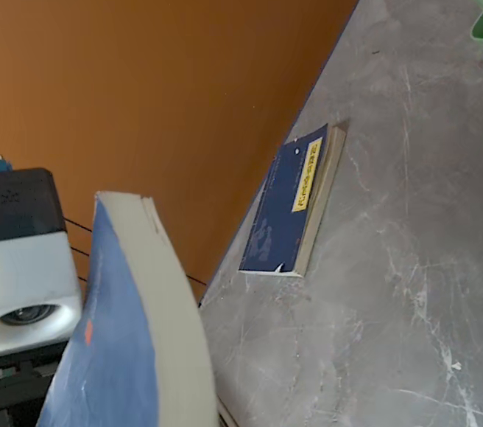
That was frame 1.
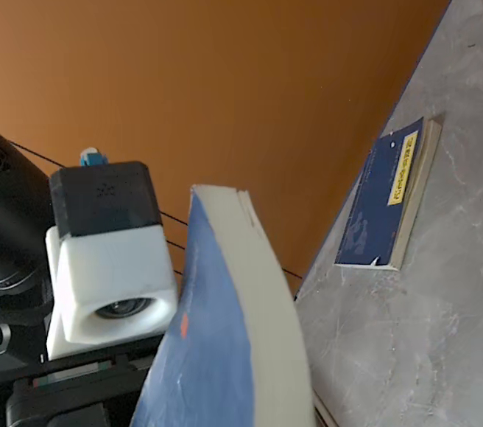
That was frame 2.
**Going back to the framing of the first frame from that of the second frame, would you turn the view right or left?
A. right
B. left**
A

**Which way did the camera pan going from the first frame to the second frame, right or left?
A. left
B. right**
A

